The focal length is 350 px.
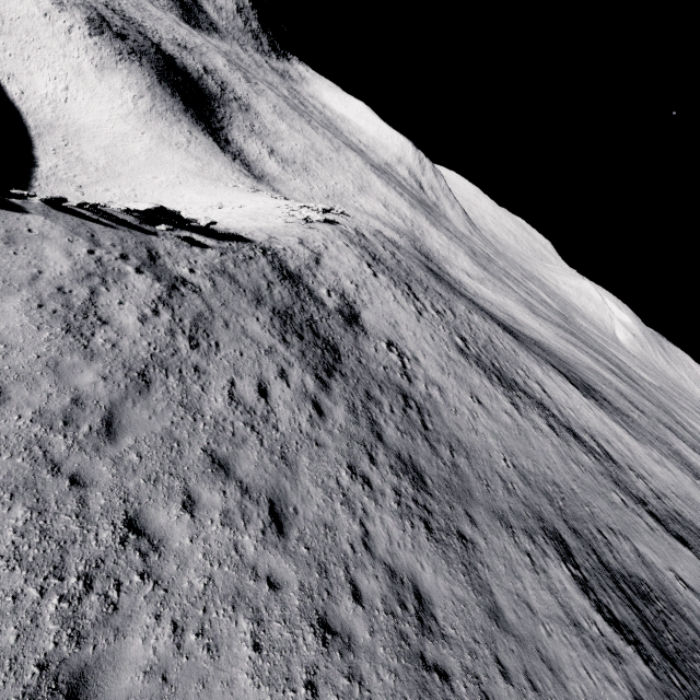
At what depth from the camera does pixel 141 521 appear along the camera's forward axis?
6469 millimetres

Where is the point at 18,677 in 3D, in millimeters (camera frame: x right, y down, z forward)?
(-4201, 4146, 4430)

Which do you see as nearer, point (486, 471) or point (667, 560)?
point (486, 471)

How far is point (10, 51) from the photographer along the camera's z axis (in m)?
54.5

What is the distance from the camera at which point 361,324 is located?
1892cm

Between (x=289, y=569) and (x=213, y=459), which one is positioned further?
(x=213, y=459)

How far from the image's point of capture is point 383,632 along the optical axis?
737 cm

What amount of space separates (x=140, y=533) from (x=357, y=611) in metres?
4.64

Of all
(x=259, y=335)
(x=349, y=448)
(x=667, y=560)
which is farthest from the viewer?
(x=667, y=560)

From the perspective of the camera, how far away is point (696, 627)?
14.5 m

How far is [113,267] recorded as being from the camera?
1136 cm

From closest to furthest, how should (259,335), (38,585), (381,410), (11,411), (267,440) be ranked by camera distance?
(38,585)
(11,411)
(267,440)
(259,335)
(381,410)

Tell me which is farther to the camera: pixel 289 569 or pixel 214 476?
pixel 214 476

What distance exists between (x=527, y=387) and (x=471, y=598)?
22235 mm

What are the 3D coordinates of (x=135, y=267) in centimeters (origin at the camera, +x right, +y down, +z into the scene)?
(-738, -284, 1202)

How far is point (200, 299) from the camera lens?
12.5m

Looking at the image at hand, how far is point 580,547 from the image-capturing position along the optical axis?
14406mm

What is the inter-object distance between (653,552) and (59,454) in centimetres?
2524

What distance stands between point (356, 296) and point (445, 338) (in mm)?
8158

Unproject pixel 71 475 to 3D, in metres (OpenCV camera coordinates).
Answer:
(-5.08, 2.29, 6.39)

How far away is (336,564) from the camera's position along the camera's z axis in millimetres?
7938

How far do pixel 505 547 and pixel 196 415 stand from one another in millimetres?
10866

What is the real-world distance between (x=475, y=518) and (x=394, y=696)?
6.52 metres
